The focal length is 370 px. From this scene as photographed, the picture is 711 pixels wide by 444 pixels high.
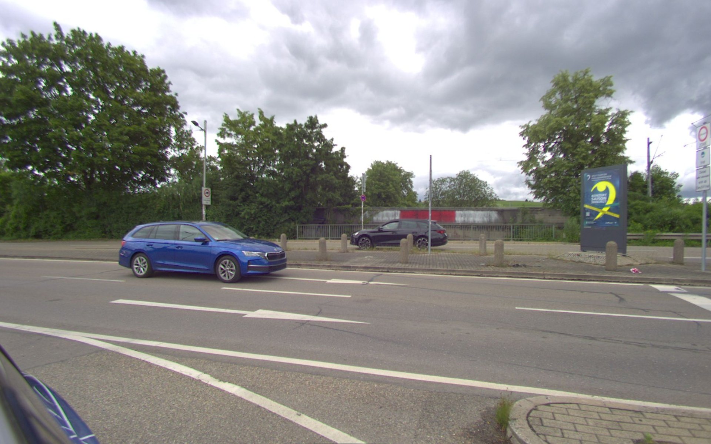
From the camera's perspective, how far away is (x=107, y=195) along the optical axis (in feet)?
93.6

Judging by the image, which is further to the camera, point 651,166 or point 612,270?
point 651,166

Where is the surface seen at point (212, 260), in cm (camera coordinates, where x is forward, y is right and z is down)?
(883, -329, 93)

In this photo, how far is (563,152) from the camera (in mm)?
22909

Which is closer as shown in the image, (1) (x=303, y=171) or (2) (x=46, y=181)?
(1) (x=303, y=171)

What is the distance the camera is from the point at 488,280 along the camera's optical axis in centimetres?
900

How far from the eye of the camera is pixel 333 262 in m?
11.5

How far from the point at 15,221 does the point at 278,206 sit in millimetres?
23244

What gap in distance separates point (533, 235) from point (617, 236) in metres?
15.2

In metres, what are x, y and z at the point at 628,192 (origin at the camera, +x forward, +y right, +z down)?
(11.01, 8.30, -0.80)

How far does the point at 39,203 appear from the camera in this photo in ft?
104

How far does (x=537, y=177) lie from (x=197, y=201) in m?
23.6

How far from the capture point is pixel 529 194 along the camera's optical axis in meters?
23.9

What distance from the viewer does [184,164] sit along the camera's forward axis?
29.0m

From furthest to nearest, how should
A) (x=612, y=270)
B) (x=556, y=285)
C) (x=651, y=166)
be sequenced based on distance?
(x=651, y=166), (x=612, y=270), (x=556, y=285)

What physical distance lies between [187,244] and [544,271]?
349 inches

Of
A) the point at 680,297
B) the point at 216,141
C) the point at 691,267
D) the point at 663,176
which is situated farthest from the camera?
the point at 663,176

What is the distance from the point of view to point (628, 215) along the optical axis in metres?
11.0

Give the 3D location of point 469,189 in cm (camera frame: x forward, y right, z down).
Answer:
(5183, 1679, -426)

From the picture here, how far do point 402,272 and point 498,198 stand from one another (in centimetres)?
4738

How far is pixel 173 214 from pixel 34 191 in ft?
43.8

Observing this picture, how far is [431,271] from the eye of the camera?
10.0m
